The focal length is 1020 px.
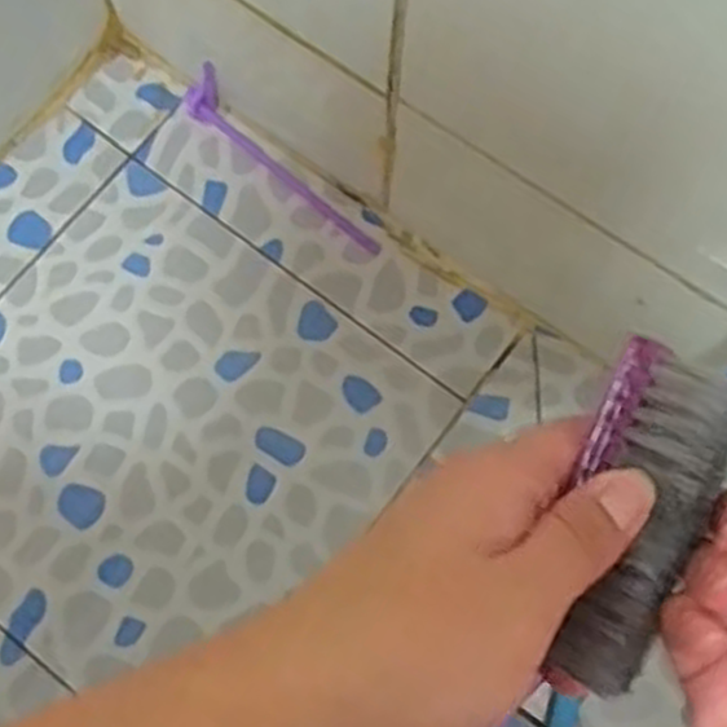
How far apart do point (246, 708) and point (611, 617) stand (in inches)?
3.87

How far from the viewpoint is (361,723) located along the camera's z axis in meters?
0.226

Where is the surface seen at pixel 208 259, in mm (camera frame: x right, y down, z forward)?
(-108, -73, 711)

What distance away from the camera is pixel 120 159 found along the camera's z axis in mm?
731

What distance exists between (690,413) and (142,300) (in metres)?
0.494

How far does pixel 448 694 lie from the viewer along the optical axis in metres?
0.226

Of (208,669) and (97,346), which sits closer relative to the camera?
(208,669)

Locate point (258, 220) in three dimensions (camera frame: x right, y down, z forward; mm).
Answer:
(-75, -101, 720)

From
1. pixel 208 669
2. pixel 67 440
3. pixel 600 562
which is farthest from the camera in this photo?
pixel 67 440

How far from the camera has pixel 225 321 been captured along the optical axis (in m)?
0.698

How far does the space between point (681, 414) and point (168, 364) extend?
0.466 meters

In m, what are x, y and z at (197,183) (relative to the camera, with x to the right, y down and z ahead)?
(-0.119, -0.129, 0.726)

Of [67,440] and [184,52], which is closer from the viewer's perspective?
[67,440]

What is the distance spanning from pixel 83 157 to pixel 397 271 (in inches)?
9.53

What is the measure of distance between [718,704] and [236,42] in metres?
0.598

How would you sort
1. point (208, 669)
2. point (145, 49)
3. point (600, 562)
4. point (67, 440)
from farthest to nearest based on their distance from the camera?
point (145, 49)
point (67, 440)
point (600, 562)
point (208, 669)

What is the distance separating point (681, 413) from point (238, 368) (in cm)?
44.8

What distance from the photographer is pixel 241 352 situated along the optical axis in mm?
691

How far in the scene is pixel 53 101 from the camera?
0.734 meters

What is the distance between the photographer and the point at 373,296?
27.75 inches

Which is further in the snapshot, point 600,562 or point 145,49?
point 145,49

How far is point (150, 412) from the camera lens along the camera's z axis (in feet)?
2.218

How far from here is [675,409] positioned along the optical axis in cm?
27.4
